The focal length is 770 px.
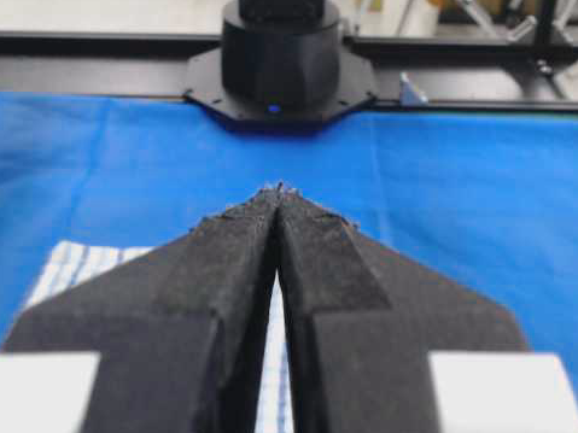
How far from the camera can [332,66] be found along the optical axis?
787 millimetres

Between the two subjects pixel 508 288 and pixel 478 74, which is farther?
pixel 478 74

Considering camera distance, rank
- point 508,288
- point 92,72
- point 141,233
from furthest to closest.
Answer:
point 92,72 → point 141,233 → point 508,288

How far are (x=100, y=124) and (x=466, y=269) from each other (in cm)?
66.0

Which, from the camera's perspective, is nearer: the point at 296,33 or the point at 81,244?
the point at 81,244

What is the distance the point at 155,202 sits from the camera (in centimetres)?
65.6

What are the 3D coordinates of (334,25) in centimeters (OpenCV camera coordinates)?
(4.6, -19.2, 76.7)

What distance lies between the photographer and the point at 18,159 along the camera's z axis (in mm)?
706

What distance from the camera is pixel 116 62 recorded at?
893mm

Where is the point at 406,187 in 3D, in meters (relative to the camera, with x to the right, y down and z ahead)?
(0.104, -0.026, 0.686)

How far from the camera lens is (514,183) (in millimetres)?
694

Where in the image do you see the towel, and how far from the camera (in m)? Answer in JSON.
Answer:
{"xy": [80, 262], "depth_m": 0.137}

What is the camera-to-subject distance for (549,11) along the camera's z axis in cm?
91.3

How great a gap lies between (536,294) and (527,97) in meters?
0.784

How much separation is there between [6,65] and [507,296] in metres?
0.860

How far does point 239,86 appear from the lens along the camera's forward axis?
2.569 feet

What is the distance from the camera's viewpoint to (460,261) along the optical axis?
146 mm
